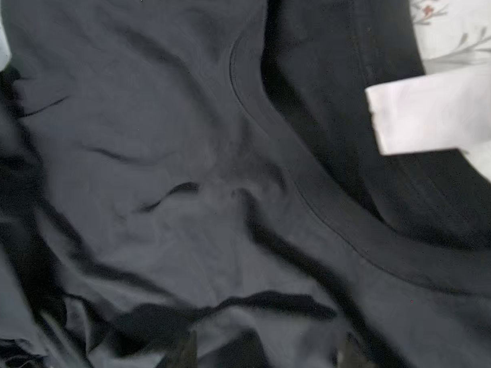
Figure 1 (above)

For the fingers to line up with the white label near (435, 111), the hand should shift 0.079 meters right.
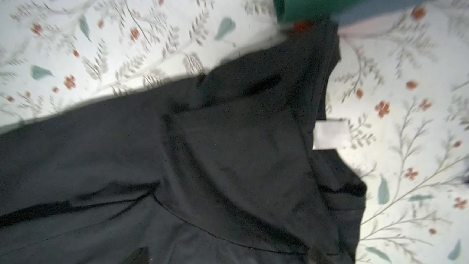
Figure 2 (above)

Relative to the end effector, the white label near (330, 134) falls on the right.
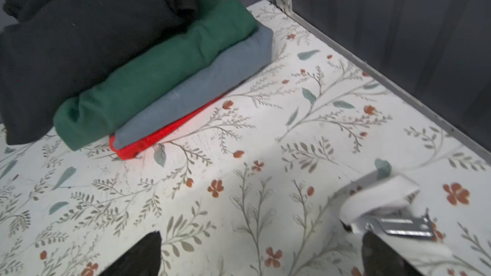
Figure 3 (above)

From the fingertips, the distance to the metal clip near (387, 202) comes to 0.096 meters.
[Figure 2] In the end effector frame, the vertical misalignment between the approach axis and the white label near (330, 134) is 0.008 meters up.
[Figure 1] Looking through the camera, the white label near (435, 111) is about 0.125 meters away.
